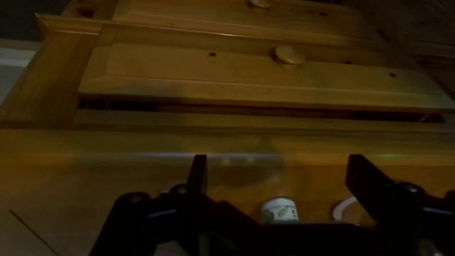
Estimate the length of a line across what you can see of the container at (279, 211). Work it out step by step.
Actual span ≈ 4.2 cm
Opposite edges: (260, 211), (296, 208)
Span in the image = √((296 - 260)² + (211 - 208)²) = 36 px
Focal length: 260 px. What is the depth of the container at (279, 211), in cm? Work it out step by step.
Depth = focal length · actual span / span in the image = 260 · 4.2 / 36 = 30.3 cm
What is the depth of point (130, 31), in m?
0.397
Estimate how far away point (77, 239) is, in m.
0.323
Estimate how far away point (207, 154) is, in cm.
23.4
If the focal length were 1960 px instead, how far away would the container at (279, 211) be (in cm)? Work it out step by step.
Depth = focal length · actual span / span in the image = 1960 · 4.2 / 36 = 228.7 cm
